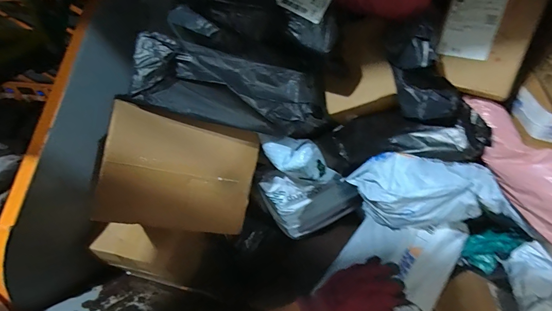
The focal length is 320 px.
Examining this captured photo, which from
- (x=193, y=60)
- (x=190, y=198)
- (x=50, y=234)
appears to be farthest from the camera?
(x=50, y=234)

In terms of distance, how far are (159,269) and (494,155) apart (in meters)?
0.637

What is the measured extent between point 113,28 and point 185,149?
41.3 centimetres

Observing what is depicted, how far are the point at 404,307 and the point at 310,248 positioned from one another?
0.313 m

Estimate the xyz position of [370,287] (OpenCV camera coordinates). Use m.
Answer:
(0.130, 0.181, 0.441)

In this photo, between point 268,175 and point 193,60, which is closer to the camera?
point 193,60

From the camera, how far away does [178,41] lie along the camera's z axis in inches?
20.28

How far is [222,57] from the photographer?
1.753 ft

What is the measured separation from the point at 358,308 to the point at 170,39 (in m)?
0.493

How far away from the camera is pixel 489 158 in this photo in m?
0.515

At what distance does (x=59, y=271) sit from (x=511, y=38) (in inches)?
36.61

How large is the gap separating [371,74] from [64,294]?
756mm

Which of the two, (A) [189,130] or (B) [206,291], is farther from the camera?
(B) [206,291]

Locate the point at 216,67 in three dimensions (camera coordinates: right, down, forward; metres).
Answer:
(-0.098, -0.145, 0.526)

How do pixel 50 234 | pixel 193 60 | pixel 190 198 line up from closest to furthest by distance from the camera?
1. pixel 193 60
2. pixel 190 198
3. pixel 50 234

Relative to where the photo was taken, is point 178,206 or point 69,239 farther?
point 69,239

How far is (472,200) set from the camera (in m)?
0.487

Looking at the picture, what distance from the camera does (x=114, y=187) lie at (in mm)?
519

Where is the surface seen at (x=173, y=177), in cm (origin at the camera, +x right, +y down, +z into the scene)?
(-17.7, 3.9, 55.2)

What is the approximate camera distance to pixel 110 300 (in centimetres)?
64.6

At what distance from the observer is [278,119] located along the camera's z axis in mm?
536

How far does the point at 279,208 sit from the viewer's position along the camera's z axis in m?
0.663

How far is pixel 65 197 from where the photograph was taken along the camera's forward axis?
0.642 meters
